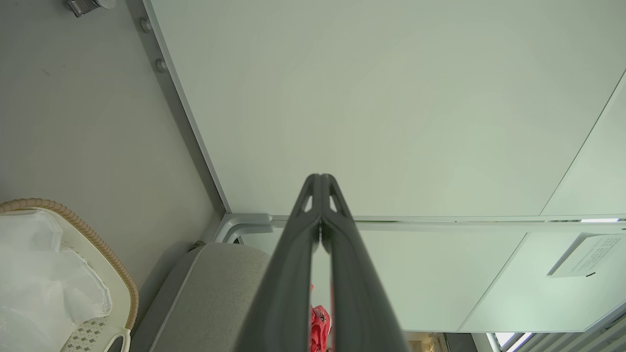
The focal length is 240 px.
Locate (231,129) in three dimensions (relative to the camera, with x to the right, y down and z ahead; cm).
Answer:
(-26.4, -17.8, 75.6)

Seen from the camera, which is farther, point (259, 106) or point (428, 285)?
point (428, 285)

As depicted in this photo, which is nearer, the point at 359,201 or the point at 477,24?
the point at 477,24

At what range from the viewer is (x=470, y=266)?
3.195ft

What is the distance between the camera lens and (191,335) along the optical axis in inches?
21.42

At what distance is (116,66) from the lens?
0.581 metres

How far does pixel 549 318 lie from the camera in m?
1.169

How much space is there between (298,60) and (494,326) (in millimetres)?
1670

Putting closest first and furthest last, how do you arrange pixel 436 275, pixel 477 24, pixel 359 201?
pixel 477 24, pixel 359 201, pixel 436 275

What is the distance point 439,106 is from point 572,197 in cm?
57.2

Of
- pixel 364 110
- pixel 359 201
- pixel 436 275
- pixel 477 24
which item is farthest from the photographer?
pixel 436 275

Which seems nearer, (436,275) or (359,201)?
(359,201)

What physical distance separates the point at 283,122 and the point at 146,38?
0.451m

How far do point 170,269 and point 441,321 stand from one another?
4.532 ft

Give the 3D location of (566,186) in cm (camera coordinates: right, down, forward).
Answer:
(79.0, 0.5, 69.8)

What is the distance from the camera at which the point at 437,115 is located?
0.636 m

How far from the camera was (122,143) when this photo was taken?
59.4 centimetres

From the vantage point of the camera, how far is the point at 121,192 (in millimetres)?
585

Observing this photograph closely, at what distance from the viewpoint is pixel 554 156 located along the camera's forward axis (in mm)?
651

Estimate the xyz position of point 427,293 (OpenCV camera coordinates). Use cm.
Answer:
(54.8, 52.7, 112.7)

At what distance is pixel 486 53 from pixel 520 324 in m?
1.481

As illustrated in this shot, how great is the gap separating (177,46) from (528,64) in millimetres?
879

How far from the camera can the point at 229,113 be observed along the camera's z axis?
0.725 meters
